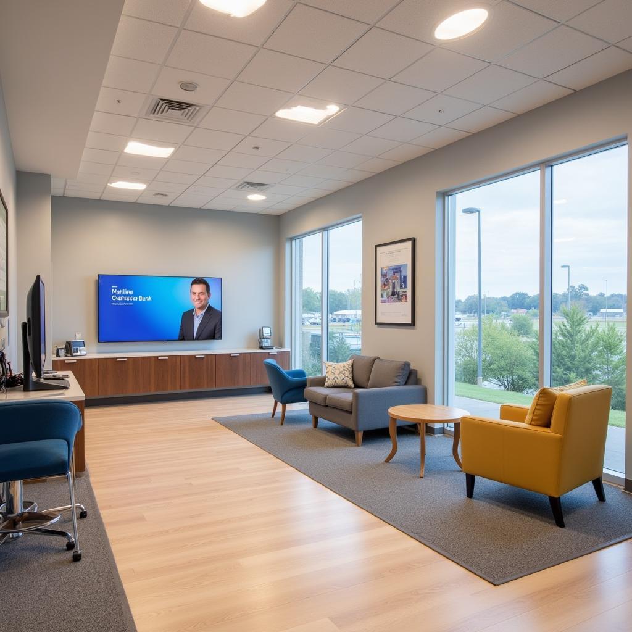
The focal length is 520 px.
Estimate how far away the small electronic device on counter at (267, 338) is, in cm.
910.9
